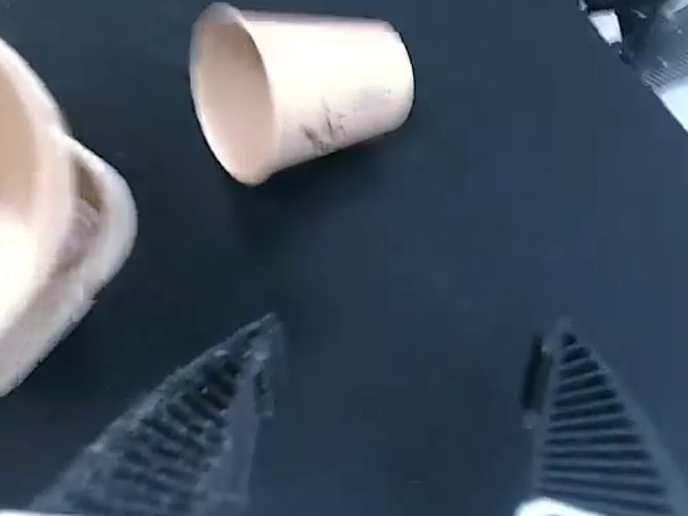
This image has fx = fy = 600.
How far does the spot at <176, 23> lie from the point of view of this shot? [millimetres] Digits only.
312
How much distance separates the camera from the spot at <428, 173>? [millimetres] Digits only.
351
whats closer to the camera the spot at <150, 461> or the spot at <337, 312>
spot at <150, 461>
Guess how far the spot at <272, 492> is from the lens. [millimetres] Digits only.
288
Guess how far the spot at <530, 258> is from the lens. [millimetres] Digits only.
369
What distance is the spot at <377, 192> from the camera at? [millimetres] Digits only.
335
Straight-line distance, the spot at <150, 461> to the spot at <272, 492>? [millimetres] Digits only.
210
